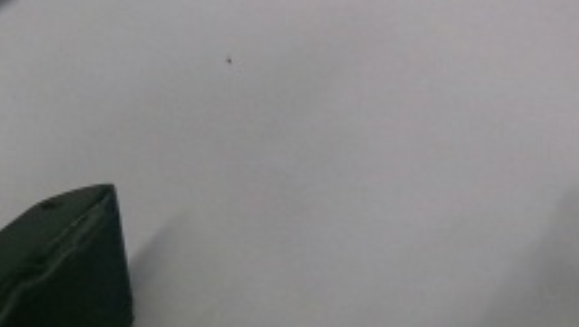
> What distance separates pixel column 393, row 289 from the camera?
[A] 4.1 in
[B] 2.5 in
A
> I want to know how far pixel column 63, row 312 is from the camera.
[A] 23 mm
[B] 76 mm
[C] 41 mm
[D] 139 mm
B
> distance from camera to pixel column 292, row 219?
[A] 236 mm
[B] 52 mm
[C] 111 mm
C
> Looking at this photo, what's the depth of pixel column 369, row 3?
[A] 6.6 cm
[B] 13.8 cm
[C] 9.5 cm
B
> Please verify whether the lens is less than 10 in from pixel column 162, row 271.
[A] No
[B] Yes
B
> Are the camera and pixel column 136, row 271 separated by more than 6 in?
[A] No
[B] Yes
A
